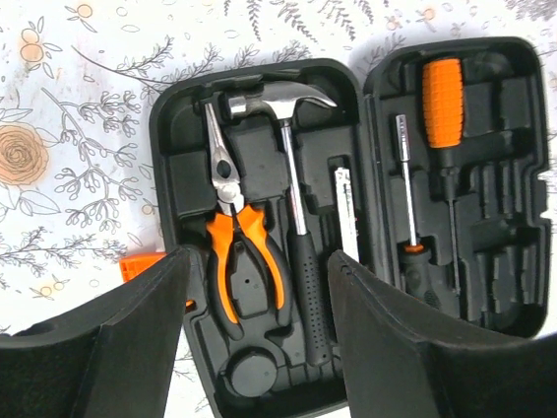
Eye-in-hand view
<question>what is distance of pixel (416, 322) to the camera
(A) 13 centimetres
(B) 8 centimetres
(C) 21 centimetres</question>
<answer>B</answer>
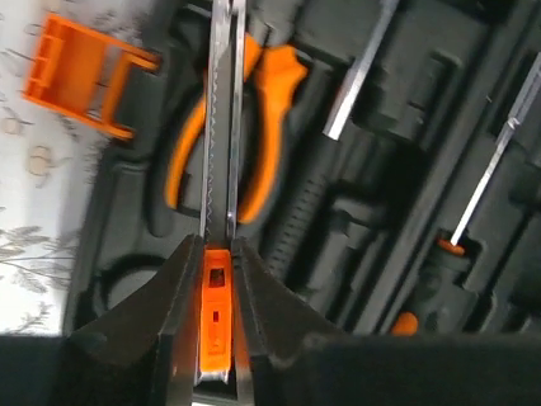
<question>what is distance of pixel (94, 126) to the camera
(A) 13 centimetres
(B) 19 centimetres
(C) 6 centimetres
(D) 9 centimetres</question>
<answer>B</answer>
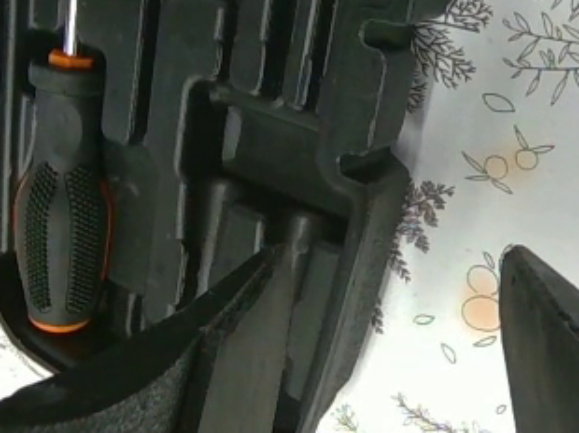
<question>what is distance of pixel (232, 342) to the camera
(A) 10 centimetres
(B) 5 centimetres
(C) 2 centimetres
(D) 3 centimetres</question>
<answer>A</answer>
